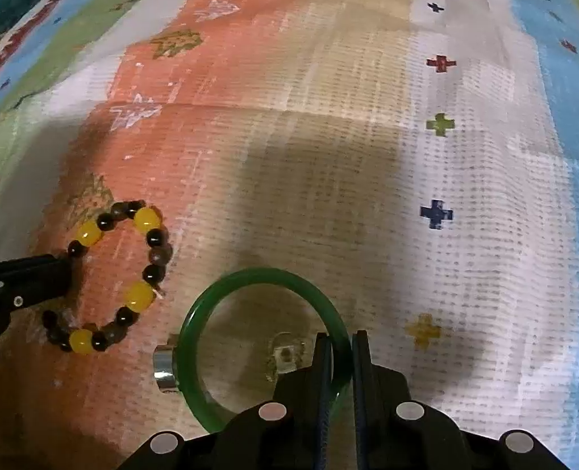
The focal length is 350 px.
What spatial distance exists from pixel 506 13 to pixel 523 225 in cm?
24.2

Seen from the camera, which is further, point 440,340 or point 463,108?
point 463,108

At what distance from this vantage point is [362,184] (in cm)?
16.9

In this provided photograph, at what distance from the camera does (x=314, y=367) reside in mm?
98

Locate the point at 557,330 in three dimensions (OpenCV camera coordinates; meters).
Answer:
(0.124, 0.044, 0.124)

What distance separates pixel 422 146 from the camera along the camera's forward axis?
0.572ft

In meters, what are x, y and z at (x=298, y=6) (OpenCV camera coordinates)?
(-0.001, -0.190, 0.246)

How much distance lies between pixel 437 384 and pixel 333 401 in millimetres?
47

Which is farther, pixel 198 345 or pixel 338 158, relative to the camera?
pixel 338 158

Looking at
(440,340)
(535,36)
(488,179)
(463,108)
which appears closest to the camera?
(440,340)

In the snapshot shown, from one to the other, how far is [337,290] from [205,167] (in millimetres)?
95

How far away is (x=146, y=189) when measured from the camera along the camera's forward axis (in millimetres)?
181

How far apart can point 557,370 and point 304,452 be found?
13.1cm

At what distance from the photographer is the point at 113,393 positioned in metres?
0.138

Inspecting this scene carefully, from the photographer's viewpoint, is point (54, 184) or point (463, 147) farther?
point (54, 184)

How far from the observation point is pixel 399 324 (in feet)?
0.454

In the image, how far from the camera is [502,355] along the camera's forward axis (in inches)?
4.90

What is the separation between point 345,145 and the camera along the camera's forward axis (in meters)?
0.180

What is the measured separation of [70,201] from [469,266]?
0.226 metres

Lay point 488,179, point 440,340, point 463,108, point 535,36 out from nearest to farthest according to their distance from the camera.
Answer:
point 440,340, point 488,179, point 463,108, point 535,36

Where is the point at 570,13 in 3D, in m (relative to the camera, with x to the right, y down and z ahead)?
(0.315, -0.281, 0.250)

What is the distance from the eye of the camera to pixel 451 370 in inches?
4.95

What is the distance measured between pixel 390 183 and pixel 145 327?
137 mm
